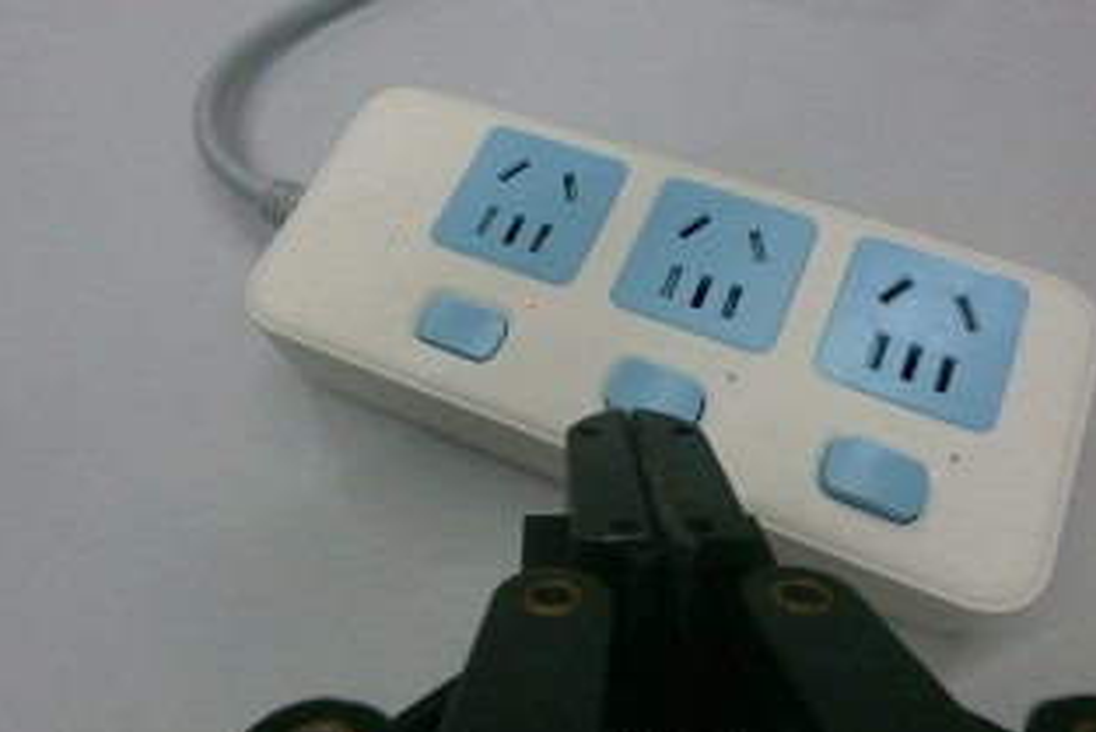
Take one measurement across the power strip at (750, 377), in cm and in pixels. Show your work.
Physical size ≈ 16.5 cm
Opposite edges: (280, 233), (1070, 476)
Size in pixels = sqrt((1070 - 280)^2 + (476 - 233)^2) = 827 px
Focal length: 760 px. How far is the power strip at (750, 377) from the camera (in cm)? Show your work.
Distance = focal length * physical size / size in pixels = 760 * 16.5 / 827 = 15.2 cm
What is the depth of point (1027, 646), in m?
0.152
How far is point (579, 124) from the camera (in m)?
0.211
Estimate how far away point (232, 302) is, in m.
0.198
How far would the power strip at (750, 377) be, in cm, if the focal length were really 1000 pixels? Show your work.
Distance = focal length * physical size / size in pixels = 1000 * 16.5 / 827 = 20.0 cm
